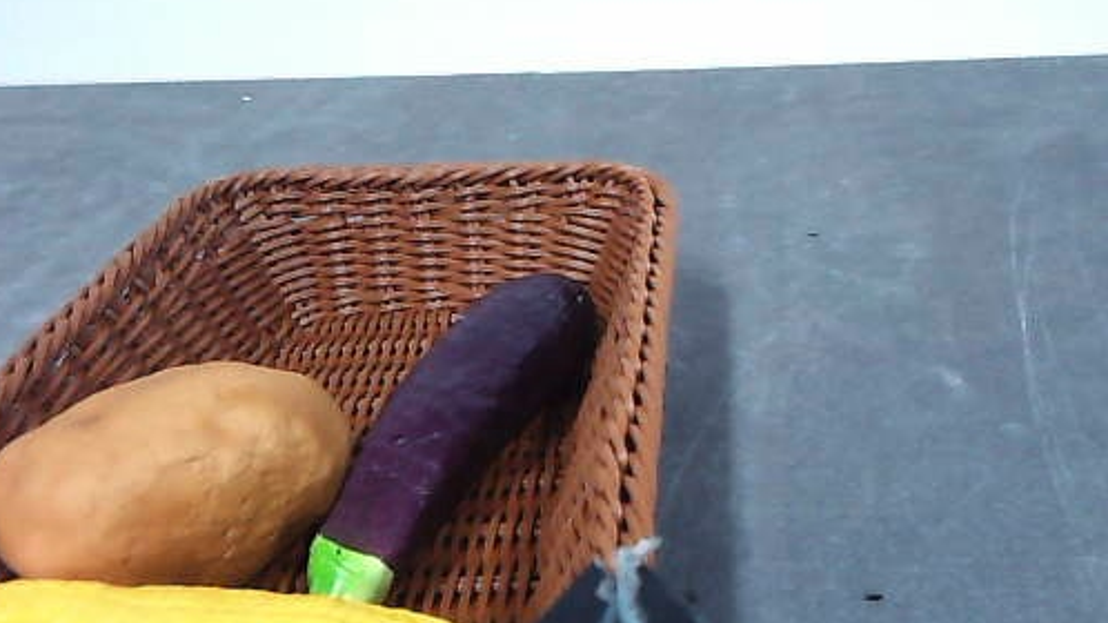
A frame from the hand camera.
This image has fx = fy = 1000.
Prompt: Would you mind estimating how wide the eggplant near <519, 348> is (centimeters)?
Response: 3.8

